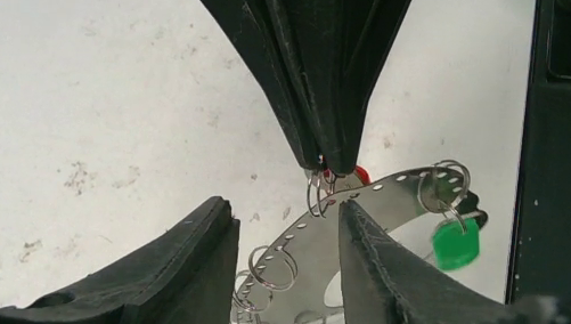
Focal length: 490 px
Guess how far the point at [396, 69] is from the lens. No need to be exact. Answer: 43 cm
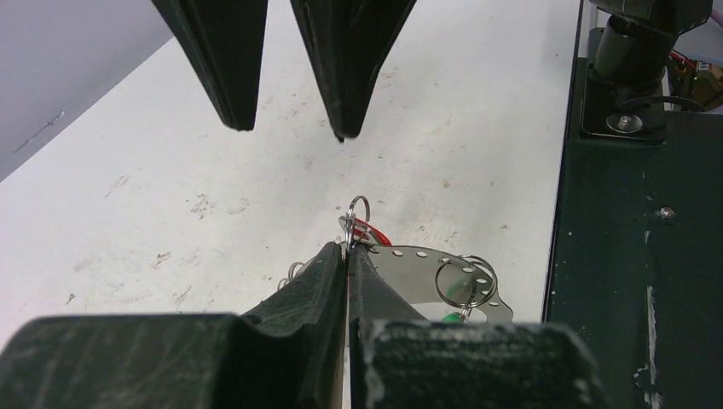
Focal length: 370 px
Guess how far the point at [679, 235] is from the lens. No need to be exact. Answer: 29 cm
